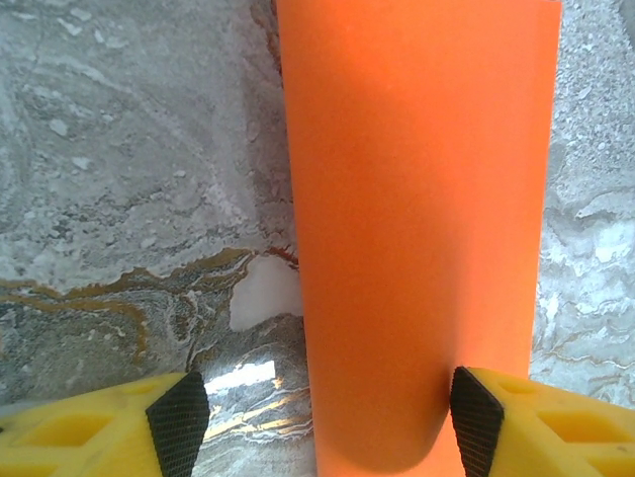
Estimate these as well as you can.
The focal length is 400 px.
<question>Find the real distance, not the image one, between the paper @ (416, 199) and pixel (242, 337). A rough figure will do. Write numbers in words.</question>
<answer>two inches</answer>
<question>Can you estimate how far pixel (123, 162) is from pixel (252, 117)? A rough figure will do. Write numbers in words.</question>
<answer>one inch</answer>
<question>Tell me the distance between the camera and pixel (420, 166). A rough figure will do. Write numbers in words.</question>
<answer>three inches</answer>
<question>Let me know the depth of pixel (123, 162). A rough figure will do. Write numbers in words.</question>
<answer>three inches</answer>
<question>Distance of the paper @ (416, 199) from the lens? A rough figure will do. Write numbers in words.</question>
<answer>three inches</answer>
<question>Need to know the nearer one: pixel (424, 280) or pixel (5, 155).</question>
<answer>pixel (5, 155)</answer>
<question>Which of these two is further from the camera: pixel (522, 265), pixel (252, 117)?</question>
<answer>pixel (522, 265)</answer>
<question>Distance of pixel (242, 337) from the lens? A rough figure will do. Write numbers in words.</question>
<answer>four inches</answer>
